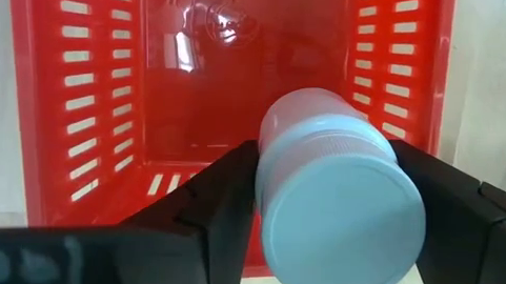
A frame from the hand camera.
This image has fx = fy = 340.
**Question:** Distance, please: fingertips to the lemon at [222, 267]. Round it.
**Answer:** This image doesn't seem to have a lemon in it.

